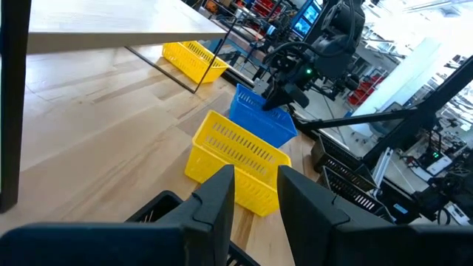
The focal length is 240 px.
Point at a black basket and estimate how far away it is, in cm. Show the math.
Position in the image: (324, 159)
Edges: (313, 148), (373, 188)
Span in pixels = sqrt((373 - 313)**2 + (188 - 148)**2) = 72 px
Real span ~ 16.9 cm
Distance from the camera = focal length * real span / span in pixels = 240 * 16.9 / 72 = 56.3 cm
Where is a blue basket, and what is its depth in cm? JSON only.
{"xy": [275, 132], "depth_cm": 48.6}
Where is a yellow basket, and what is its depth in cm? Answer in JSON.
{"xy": [227, 145], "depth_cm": 40.0}
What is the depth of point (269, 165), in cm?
40.4
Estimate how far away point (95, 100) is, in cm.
34.1
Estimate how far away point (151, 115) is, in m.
0.387
